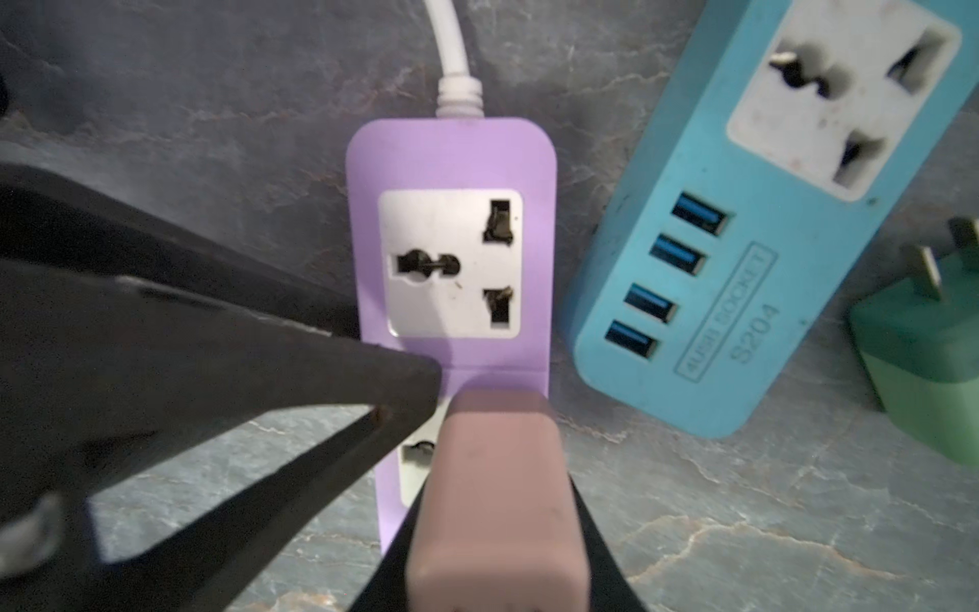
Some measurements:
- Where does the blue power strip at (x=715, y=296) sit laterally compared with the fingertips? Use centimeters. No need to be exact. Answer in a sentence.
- Lining my fingers up with the blue power strip at (x=715, y=296) takes a sideways move of 5 cm right.
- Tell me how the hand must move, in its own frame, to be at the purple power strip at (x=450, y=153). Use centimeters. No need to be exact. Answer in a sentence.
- The TCP reaches the purple power strip at (x=450, y=153) after a tool-frame translation of 1 cm left, 8 cm up and 2 cm forward.
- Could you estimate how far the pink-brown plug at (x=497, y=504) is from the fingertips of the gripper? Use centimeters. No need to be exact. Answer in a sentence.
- Right now, the pink-brown plug at (x=497, y=504) is 4 cm from the gripper tips.
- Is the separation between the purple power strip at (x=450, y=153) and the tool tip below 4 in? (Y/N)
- Y
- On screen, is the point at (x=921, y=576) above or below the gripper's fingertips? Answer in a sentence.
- In the shot, the point at (x=921, y=576) is below the gripper's fingertips.
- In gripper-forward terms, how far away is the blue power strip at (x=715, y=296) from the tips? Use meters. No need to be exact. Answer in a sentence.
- The blue power strip at (x=715, y=296) lies ahead of the gripper tips, along the gripper axis, by 0.01 m.
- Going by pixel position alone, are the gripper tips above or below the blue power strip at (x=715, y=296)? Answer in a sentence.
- In the photo, the gripper tips are below the blue power strip at (x=715, y=296).
